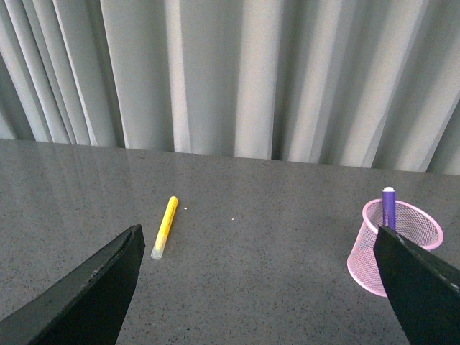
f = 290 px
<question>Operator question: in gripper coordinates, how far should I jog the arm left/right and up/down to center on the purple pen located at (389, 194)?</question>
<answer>right 195mm; down 132mm</answer>
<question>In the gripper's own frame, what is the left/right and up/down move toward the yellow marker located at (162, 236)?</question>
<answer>left 110mm; down 222mm</answer>
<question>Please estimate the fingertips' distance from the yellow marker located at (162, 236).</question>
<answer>351mm</answer>
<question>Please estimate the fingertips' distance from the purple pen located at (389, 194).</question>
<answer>327mm</answer>
